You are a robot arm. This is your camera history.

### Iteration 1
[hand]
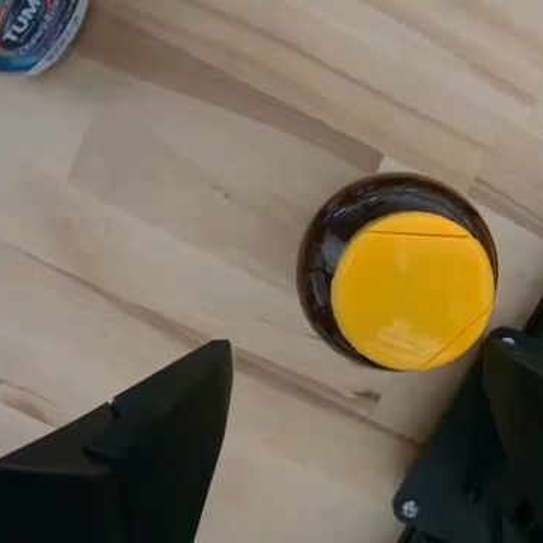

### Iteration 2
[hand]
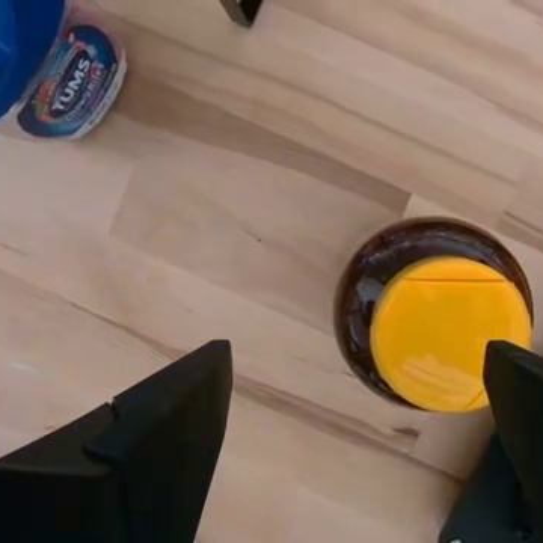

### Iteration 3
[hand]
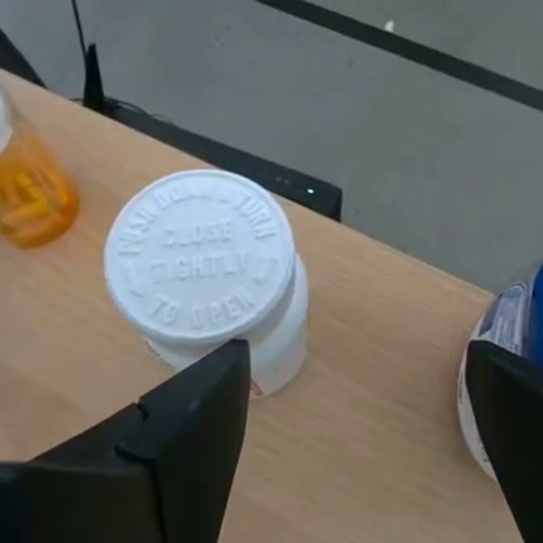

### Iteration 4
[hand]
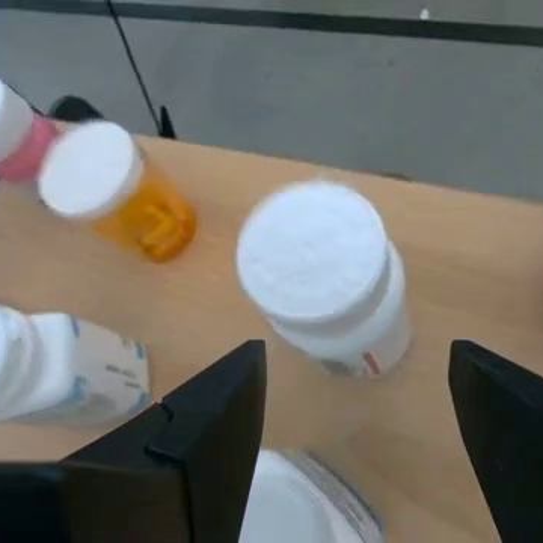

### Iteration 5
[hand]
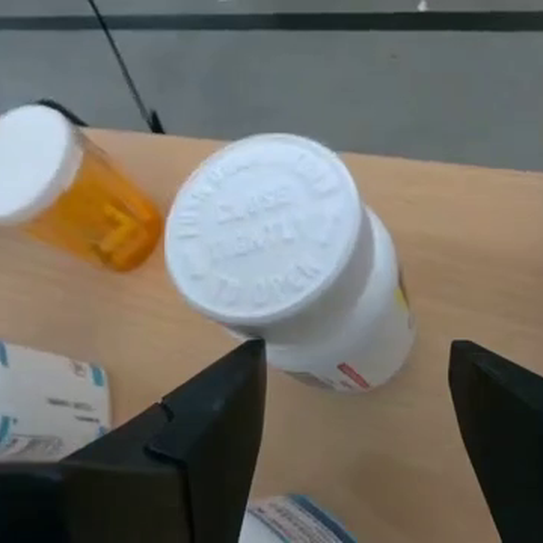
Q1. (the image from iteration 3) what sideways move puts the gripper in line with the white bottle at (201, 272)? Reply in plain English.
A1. About 3.6 cm left.

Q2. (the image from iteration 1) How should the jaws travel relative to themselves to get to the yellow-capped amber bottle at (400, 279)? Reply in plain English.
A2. 1.3 cm right, 0.4 cm up and 3.6 cm forward to reach the yellow-capped amber bottle at (400, 279).

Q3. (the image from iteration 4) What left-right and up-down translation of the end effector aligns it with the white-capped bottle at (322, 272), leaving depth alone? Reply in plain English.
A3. It needs 0.9 cm left and 0.8 cm up.

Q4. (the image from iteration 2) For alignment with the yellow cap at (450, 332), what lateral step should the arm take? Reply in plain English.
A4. Maybe 2.9 cm right.

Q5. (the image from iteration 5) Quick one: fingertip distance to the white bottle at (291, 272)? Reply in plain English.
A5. 2.7 cm, roughly.

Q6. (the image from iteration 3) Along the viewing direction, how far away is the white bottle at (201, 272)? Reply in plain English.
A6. 10.9 cm from the camera.

